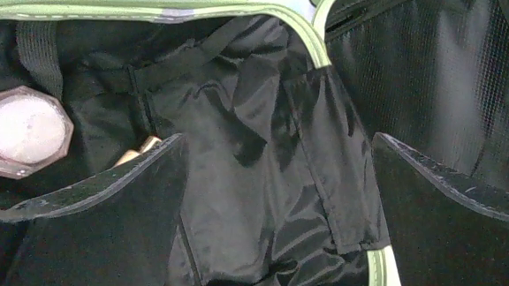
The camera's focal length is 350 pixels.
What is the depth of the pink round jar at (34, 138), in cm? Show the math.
True size ~ 6.5 cm
Endpoints: (34, 90), (34, 171)
Size in the image = 171 - 90 = 81 px
Distance = focal length * true size / size in the image = 350 * 6.5 / 81 = 28.1 cm
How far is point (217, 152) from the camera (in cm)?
41.0
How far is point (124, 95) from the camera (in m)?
0.344
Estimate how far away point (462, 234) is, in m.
0.075
